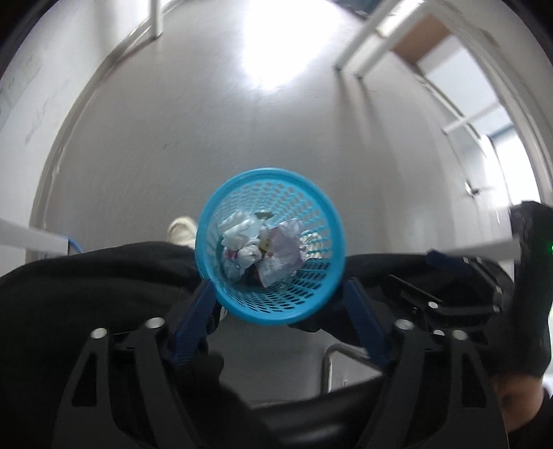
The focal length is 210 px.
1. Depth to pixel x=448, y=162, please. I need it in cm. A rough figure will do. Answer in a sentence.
Pixel x=448, y=162 appears at a camera distance of 115 cm.
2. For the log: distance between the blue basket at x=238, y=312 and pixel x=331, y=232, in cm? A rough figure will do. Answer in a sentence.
The direct distance between the blue basket at x=238, y=312 and pixel x=331, y=232 works out to 23 cm.
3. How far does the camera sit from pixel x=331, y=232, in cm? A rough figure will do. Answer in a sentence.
The camera sees pixel x=331, y=232 at a depth of 41 cm.
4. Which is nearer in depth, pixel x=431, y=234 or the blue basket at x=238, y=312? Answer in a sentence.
Between the blue basket at x=238, y=312 and pixel x=431, y=234, the nearer to the camera turns out to be the blue basket at x=238, y=312.
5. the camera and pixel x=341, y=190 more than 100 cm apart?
Nope
